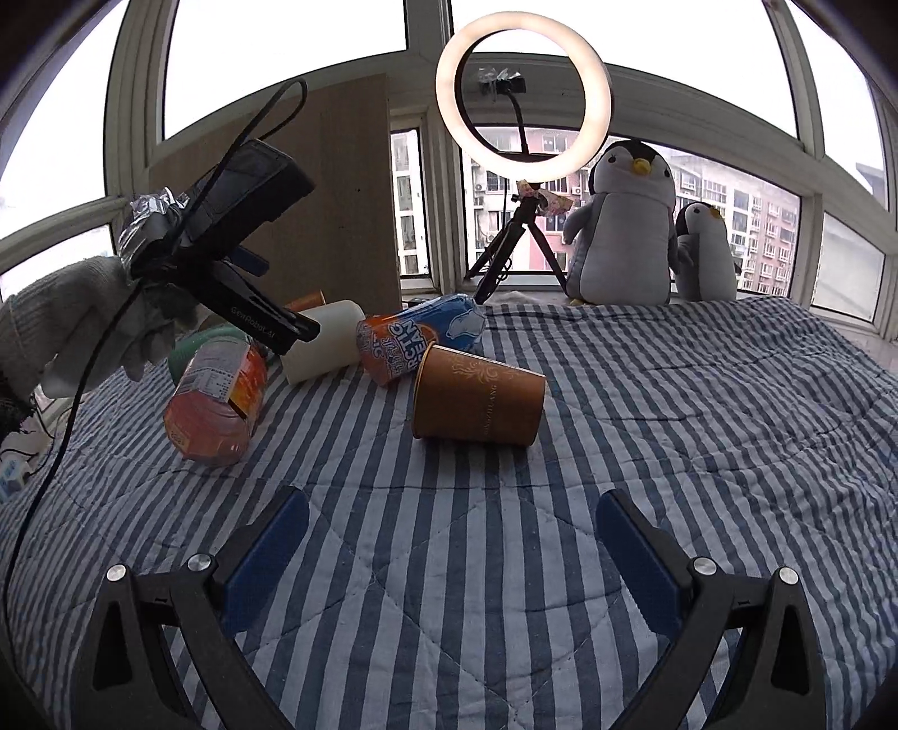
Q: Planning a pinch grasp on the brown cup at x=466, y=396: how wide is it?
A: About 58 millimetres
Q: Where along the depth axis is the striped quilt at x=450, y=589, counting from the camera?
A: About 162 millimetres
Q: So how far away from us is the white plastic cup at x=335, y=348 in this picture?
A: About 349 millimetres
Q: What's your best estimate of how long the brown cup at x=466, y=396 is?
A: About 86 millimetres
